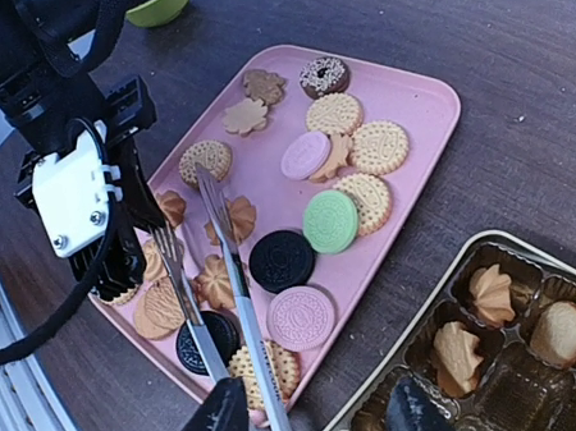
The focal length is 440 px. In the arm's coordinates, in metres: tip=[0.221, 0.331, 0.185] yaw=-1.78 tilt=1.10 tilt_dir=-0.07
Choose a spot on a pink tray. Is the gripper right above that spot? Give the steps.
Pink tray: pixel (411, 100)
Going straight down, the gripper lands at: (396, 427)
Error right in the image ≈ 0.043 m
Error up in the image ≈ 0.249 m
Image right, in the arm's axes = (cos(yaw), sin(yaw)) = (cos(-1.78), sin(-1.78)) = (-0.208, -0.978)
Image up, in the arm's axes = (-sin(yaw), cos(yaw)) = (0.978, -0.208)
Move = error right × image right + error up × image up = 0.043 × (-0.208, -0.978) + 0.249 × (0.978, -0.208) = (0.235, -0.094) m
Target = tip + move = (0.221, 0.331) + (0.235, -0.094) = (0.456, 0.237) m
Distance to move = √(0.235² + (-0.094)²) = 0.253 m
Lined up (within 0.02 m)? 0.253 ≥ 0.02, so no
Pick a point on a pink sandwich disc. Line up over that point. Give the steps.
Pink sandwich disc: pixel (309, 151)
Going straight down, the gripper lands at: (396, 427)
Error right in the image ≈ -0.044 m
Error up in the image ≈ 0.203 m
Image right, in the arm's axes = (cos(yaw), sin(yaw)) = (cos(-1.78), sin(-1.78)) = (-0.208, -0.978)
Image up, in the arm's axes = (-sin(yaw), cos(yaw)) = (0.978, -0.208)
Move = error right × image right + error up × image up = -0.044 × (-0.208, -0.978) + 0.203 × (0.978, -0.208) = (0.208, 0.001) m
Target = tip + move = (0.221, 0.331) + (0.208, 0.001) = (0.429, 0.332) m
Distance to move = √(0.208² + 0.001²) = 0.208 m
Already lined up (within 0.02 m)? 0.208 ≥ 0.02, so no
